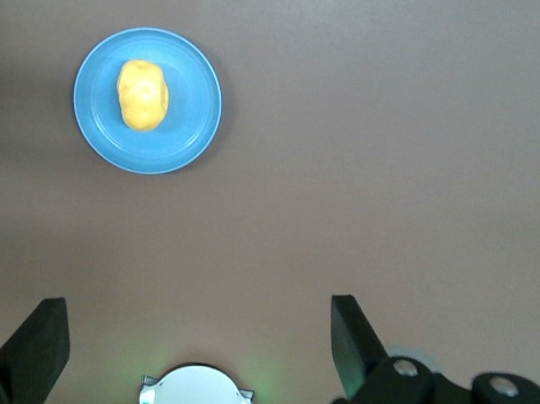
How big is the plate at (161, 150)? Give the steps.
Physical span ≈ 19.6 cm
Opposite edges: (74, 101), (221, 101)
Span in the image = 221 - 74 = 147 px
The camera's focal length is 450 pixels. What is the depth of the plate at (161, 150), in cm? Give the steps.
Distance from the camera = focal length · physical span / span in the image = 450 · 19.6 / 147 = 60.0 cm
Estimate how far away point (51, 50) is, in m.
0.601
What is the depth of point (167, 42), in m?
0.587
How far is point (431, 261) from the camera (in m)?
0.675
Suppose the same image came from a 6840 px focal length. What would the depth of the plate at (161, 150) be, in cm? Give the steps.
Distance from the camera = focal length · physical span / span in the image = 6840 · 19.6 / 147 = 912.0 cm
